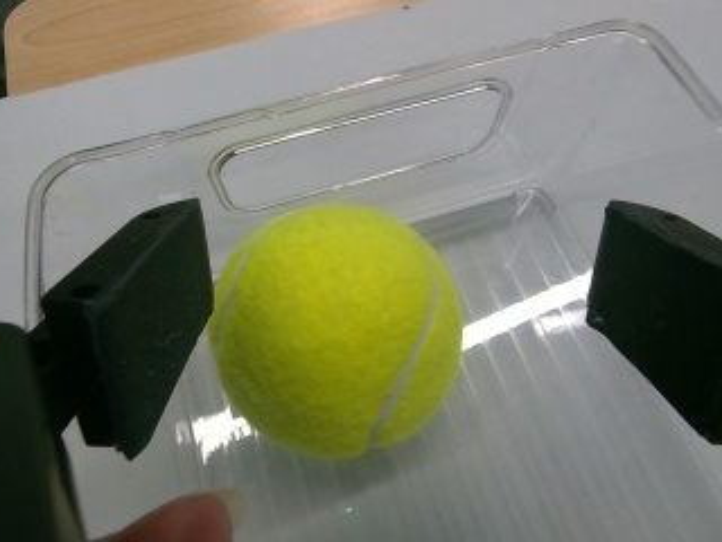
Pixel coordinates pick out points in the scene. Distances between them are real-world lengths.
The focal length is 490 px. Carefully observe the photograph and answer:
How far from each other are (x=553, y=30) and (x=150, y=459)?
249 millimetres

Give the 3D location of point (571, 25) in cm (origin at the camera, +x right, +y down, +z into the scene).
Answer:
(10.2, -11.8, 23.3)

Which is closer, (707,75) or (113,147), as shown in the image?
(113,147)

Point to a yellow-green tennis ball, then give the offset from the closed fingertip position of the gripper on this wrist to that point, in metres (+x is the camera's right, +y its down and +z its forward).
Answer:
(337,328), offset (-0.012, 0.018, 0.003)

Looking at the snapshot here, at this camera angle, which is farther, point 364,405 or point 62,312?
point 364,405

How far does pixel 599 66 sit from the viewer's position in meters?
0.142

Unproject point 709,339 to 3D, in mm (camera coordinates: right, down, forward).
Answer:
(54, 11, 74)

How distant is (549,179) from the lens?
197 millimetres

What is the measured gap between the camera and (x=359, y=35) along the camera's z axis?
0.767 ft

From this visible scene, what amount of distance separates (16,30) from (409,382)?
295mm

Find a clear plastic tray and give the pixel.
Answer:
(366,136)

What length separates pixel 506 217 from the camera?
19.0 centimetres

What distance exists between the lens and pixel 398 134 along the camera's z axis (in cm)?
20.7

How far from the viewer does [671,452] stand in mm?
153

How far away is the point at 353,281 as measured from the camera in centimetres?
11.4

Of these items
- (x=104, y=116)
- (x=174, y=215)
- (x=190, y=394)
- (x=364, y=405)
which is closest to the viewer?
(x=174, y=215)

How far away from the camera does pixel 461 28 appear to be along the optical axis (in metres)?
0.234

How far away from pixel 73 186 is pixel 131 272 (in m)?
0.055

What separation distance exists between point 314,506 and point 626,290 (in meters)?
0.110
